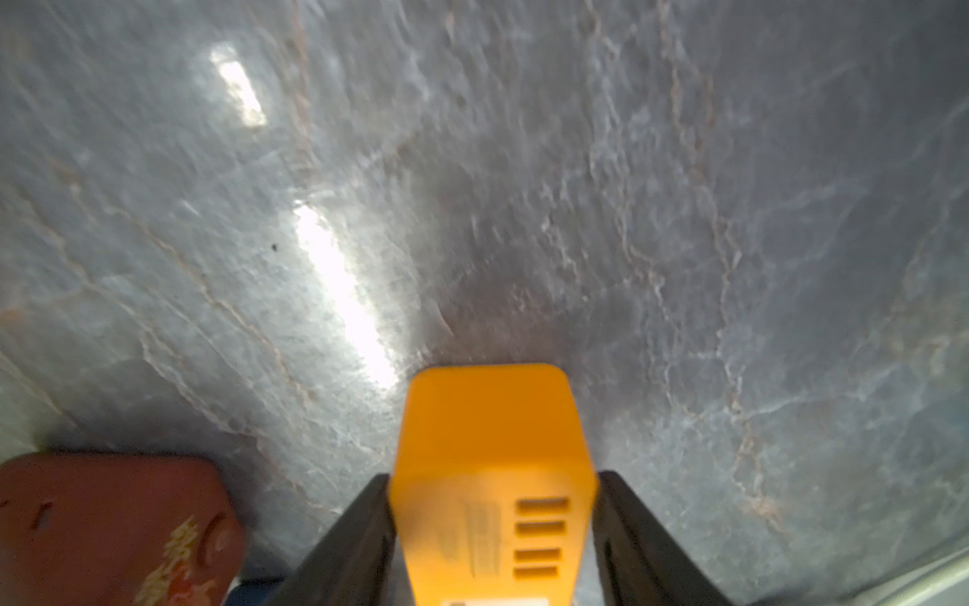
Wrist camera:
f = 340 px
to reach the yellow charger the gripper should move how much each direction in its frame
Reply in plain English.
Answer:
0.001 m to the right, 0.019 m up and 0.011 m back, relative to the hand.
